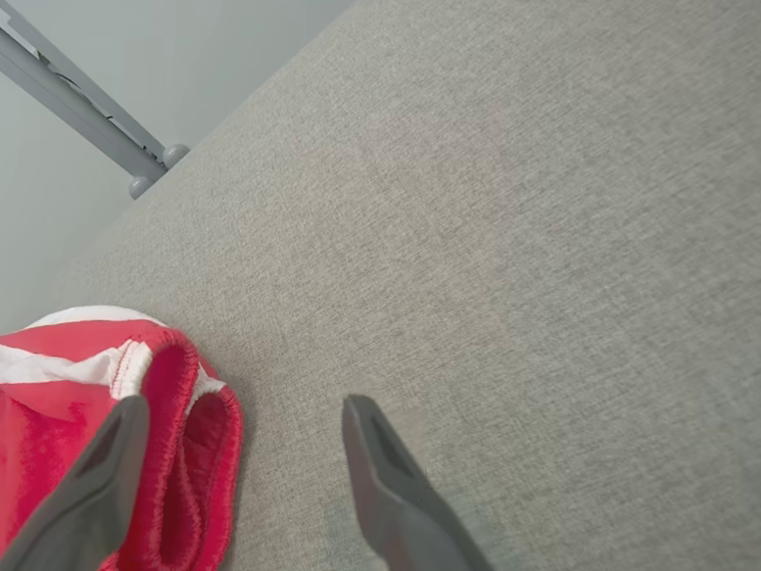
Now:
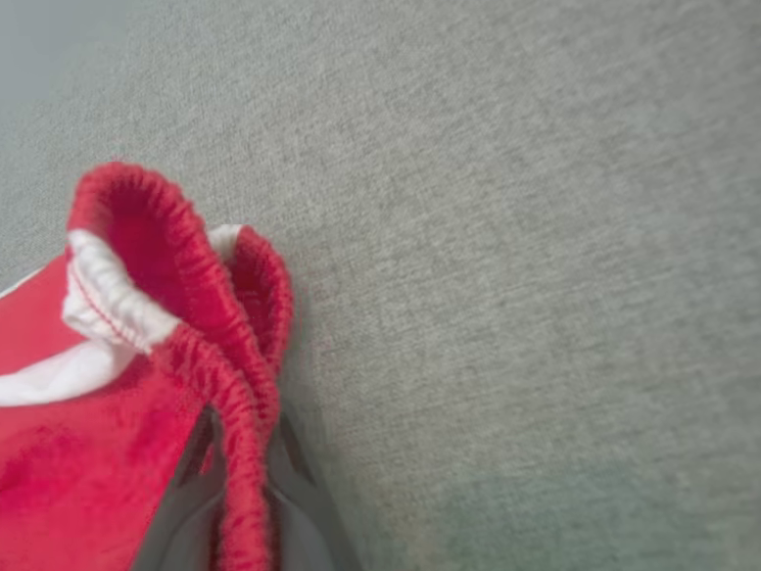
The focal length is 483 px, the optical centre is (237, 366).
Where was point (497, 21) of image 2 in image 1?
[208, 280]
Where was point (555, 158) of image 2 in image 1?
[214, 342]
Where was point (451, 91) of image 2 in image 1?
[190, 313]
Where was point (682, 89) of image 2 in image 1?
[251, 312]
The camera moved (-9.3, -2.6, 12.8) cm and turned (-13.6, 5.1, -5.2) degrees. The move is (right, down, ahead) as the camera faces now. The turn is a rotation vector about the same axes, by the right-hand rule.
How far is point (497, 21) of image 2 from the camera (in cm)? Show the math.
In image 1: (208, 280)
Lens distortion: too large to triangulate
Depth by eye ≈ 11.3 cm
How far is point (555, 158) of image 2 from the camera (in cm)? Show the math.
In image 1: (214, 342)
Lens distortion: small
Corrected for the turn = (214, 342) rotated by (13.6, -5.1, 5.2) degrees = (176, 219)
Disparity in x = 176 - 555 = -379 px
Pixels from centre = 176 - 237 = -61 px
Depth = (focal length · move right - pixels from centre · move ahead) / disparity = (483 · (-9.3) - (-61) · 12.8) / (-379) = (-4491.9 - (-780.8)) / (-379) = -3711.1 / (-379) = 9.8 cm
